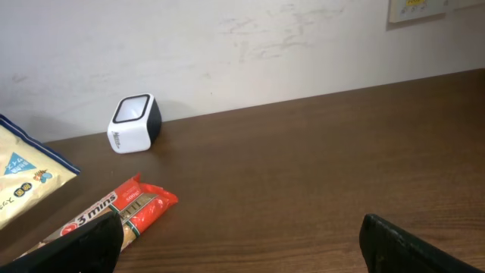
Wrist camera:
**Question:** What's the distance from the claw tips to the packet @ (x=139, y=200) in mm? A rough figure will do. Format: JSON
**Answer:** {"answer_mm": 278}

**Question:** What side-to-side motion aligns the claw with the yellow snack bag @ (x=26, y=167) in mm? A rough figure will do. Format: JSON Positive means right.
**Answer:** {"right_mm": -307}

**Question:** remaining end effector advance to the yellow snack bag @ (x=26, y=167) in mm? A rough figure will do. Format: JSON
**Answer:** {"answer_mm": 223}

